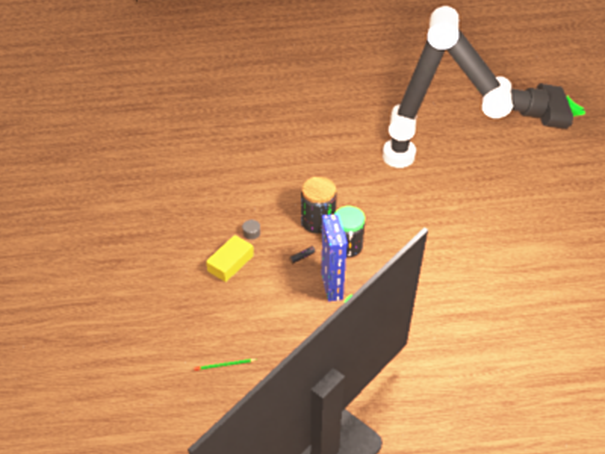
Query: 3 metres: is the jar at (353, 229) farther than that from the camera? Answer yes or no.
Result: no
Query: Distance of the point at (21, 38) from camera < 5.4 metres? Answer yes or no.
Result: yes
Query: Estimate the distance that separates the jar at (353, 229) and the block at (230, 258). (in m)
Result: 0.29 metres
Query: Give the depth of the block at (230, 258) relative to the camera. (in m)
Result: 1.69 metres
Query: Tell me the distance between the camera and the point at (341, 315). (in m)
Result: 1.12 metres
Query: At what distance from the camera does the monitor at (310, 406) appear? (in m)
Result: 1.21 metres
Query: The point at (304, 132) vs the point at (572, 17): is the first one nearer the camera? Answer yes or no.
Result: yes
